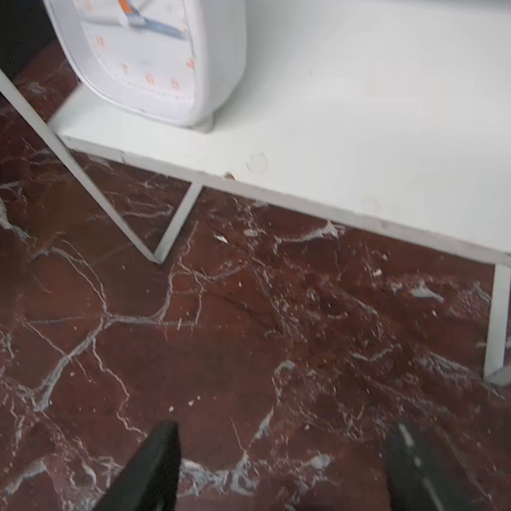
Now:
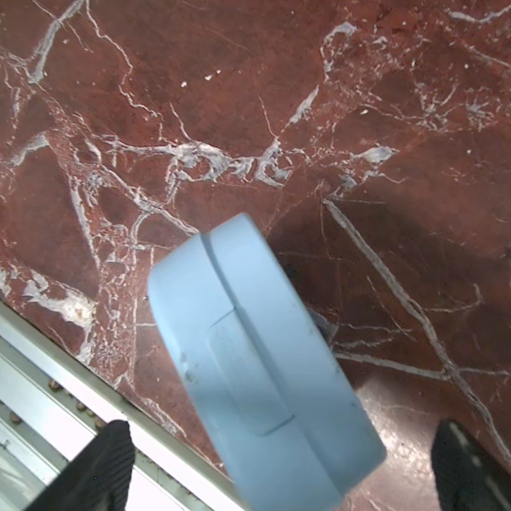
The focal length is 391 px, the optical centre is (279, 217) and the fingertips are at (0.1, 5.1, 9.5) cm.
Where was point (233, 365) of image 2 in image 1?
out of view
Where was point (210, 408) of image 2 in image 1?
out of view
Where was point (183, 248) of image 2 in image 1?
out of view
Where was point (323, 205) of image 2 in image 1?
[285, 509]
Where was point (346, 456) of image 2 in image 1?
out of view
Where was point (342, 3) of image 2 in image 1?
[283, 346]
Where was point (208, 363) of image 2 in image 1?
out of view
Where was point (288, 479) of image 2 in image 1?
out of view
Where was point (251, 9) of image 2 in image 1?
[222, 350]
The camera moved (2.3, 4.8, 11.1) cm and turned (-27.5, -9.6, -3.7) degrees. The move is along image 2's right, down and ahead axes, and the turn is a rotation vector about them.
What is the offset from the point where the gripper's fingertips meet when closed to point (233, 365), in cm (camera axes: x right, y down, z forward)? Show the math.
In image 1: out of view, so can't triangulate
Estimated depth: about 10.4 cm
Right of the camera: about -1.2 cm
Down from the camera: about 3.7 cm
From the fingertips = (right, down, depth) - fingertips = (-1.2, 3.7, 10.4) - (0.1, 5.1, 9.5) = (-1.3, -1.4, 0.9) cm
Is that point where the fingertips would close? maybe
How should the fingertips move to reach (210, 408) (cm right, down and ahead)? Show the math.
In image 1: out of view, so can't triangulate
Estimated depth: about 10.4 cm
Right of the camera: about -1.9 cm
Down from the camera: about 4.7 cm
From the fingertips = (right, down, depth) - fingertips = (-1.9, 4.7, 10.4) - (0.1, 5.1, 9.5) = (-2.0, -0.4, 0.9) cm
Is that point where the fingertips would close? maybe
